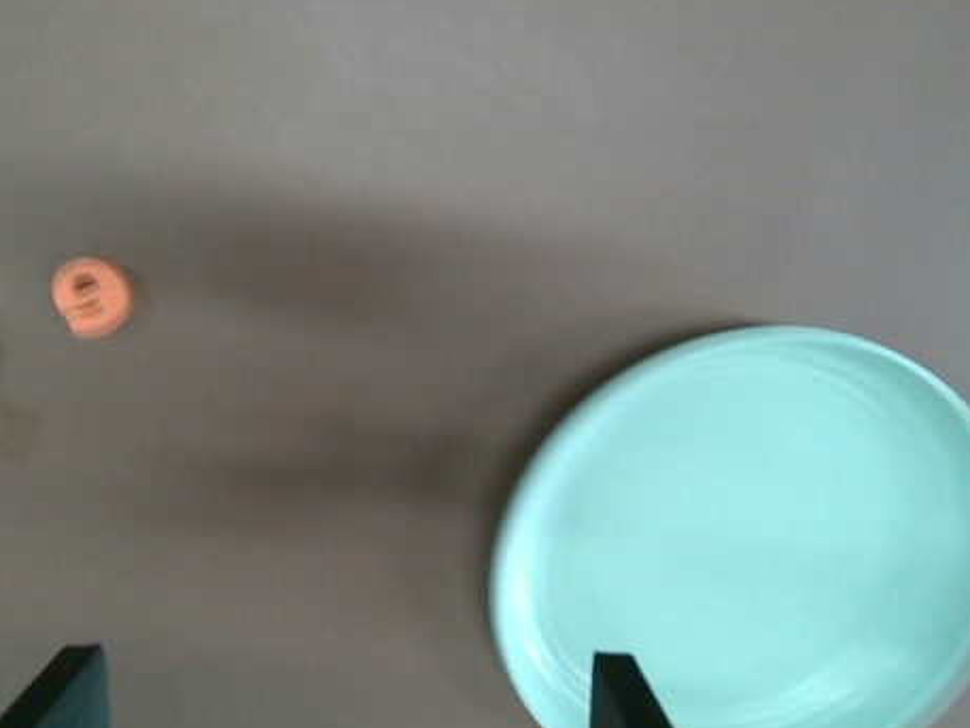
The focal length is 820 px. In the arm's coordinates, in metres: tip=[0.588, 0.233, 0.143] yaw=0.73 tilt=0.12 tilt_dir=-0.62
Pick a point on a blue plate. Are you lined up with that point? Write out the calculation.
Blue plate: at (775, 514)
Going straight down, the gripper lands at: (367, 432)
Error right in the picture ≈ 0.162 m
Error up in the picture ≈ -0.036 m
Picture right, in the arm's axes = (cos(yaw), sin(yaw)) = (cos(0.73), sin(0.73)) = (0.745, 0.667)
Picture up, in the arm's axes = (-sin(yaw), cos(yaw)) = (-0.667, 0.745)
Move = error right × picture right + error up × picture up = 0.162 × (0.745, 0.667) + (-0.036) × (-0.667, 0.745) = (0.145, 0.081) m
New position = tip + move = (0.588, 0.233) + (0.145, 0.081) = (0.733, 0.314) m
Distance to move = √(0.145² + 0.081²) = 0.166 m
Lined up (within 0.02 m)? 0.166 ≥ 0.02, so no
